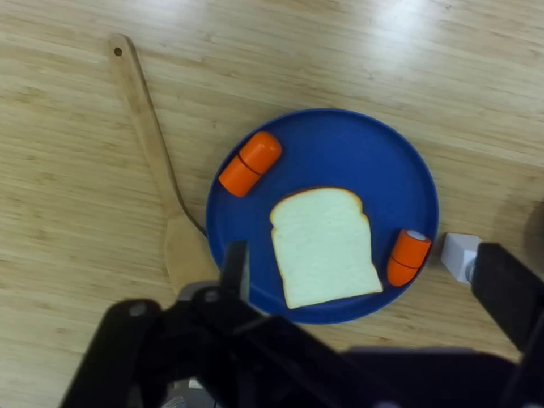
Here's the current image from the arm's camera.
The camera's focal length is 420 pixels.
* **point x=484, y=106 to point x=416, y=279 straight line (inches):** 8.0
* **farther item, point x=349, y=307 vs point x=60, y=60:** point x=349, y=307
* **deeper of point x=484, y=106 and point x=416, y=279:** point x=416, y=279
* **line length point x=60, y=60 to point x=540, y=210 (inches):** 20.5
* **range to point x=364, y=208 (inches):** 17.7
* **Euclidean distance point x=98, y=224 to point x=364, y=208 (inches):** 11.6
